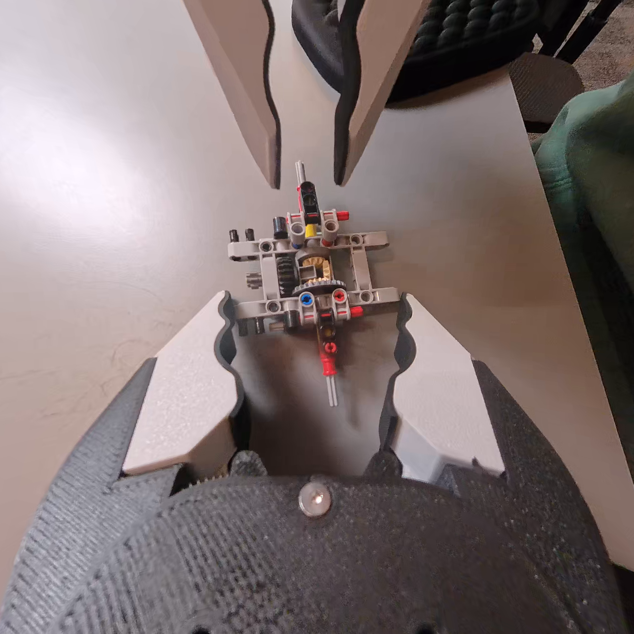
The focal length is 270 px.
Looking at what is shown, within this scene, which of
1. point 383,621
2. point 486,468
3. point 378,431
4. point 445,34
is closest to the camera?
point 383,621

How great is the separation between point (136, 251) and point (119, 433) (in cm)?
12.6

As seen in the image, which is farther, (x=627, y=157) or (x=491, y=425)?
(x=627, y=157)

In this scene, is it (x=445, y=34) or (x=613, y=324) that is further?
(x=445, y=34)

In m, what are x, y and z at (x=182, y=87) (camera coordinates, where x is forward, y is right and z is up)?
(0.186, -0.094, 0.161)

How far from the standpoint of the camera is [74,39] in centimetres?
19.0

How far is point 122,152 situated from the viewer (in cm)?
17.0

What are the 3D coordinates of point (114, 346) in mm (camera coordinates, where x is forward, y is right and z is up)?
(141, -108, -16)

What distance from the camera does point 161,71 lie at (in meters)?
0.19

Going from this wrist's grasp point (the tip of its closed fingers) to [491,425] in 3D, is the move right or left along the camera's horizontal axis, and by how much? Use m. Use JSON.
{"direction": "right", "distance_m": 0.045}

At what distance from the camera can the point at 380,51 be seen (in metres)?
0.08

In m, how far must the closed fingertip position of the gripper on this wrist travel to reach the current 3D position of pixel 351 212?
0.06

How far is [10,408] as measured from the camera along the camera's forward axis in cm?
13.1

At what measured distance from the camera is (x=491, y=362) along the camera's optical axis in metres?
0.15

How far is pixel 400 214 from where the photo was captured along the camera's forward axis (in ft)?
0.56

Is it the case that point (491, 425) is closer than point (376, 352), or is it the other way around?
point (491, 425)

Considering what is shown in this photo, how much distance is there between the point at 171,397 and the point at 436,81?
26.0 centimetres

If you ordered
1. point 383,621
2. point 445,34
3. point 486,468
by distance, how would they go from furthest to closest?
1. point 445,34
2. point 486,468
3. point 383,621

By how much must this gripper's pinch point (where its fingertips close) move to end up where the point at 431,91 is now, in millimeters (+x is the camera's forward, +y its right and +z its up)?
(46, 85, 154)

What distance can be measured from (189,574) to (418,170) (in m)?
0.22

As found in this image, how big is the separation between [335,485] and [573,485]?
5.0cm

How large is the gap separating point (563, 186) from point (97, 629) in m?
0.31

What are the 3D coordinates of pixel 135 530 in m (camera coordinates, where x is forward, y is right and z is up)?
(0.046, -0.031, -0.037)

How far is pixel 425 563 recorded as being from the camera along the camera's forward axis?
1.67 inches

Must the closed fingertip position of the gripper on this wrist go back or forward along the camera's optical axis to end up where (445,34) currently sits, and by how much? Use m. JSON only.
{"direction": "forward", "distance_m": 0.031}

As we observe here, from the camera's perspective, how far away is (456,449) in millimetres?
63

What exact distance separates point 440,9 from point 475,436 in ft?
0.93
